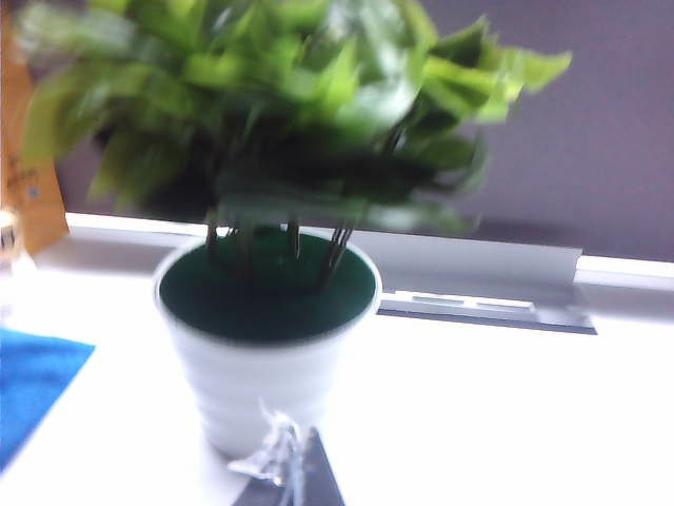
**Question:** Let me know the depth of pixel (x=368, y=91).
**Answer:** 0.203 m from the camera.

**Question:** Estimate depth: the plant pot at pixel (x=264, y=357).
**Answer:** It's about 0.280 m away.

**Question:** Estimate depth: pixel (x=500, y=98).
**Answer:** About 0.211 m.

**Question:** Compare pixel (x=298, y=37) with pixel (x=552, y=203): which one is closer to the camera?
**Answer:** Going with pixel (x=298, y=37).

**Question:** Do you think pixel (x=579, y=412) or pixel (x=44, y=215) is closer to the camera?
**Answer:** The closer one is pixel (x=579, y=412).

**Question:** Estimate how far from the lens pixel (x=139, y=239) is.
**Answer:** Pixel (x=139, y=239) sits about 0.636 m away.

